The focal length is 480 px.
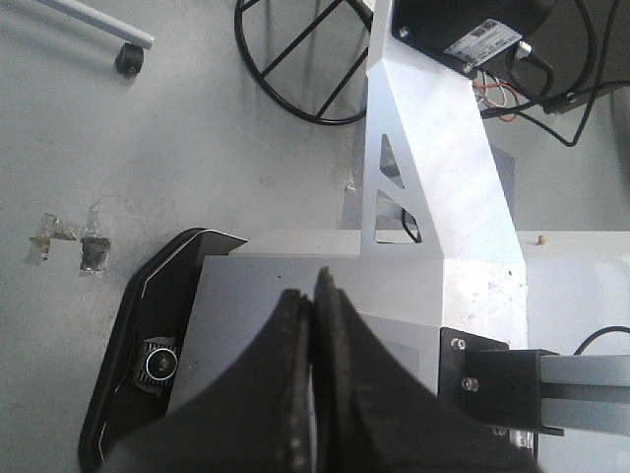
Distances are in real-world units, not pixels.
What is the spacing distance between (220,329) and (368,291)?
0.304 m

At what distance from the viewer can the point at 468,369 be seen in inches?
13.21

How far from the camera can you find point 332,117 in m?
1.368

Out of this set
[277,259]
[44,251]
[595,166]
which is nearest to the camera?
[277,259]

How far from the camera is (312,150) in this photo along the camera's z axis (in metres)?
1.307

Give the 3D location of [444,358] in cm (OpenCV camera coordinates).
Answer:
(8.8, 9.9, 33.4)

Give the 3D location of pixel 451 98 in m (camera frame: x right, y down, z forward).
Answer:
(0.122, -0.105, 0.435)

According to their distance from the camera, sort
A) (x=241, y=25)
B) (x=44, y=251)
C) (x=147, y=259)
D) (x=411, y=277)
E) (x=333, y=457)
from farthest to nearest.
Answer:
(x=241, y=25)
(x=147, y=259)
(x=44, y=251)
(x=411, y=277)
(x=333, y=457)

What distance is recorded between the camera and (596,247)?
20.74 inches

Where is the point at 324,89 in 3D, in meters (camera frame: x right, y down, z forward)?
(0.024, -0.357, 1.378)

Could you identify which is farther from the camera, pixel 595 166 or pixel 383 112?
pixel 595 166

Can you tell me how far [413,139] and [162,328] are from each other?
0.620m

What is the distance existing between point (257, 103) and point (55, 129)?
477 mm

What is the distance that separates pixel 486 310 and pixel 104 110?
88.0cm

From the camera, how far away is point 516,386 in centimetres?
29.8

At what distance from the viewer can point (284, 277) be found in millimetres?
677

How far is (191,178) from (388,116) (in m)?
0.755

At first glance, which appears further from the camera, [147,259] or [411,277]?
[147,259]

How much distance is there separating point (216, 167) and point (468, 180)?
77.5 centimetres

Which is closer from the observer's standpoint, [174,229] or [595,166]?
[174,229]

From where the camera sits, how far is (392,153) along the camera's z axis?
47.2cm

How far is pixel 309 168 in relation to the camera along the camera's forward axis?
1.285 metres

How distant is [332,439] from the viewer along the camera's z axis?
8.1 centimetres
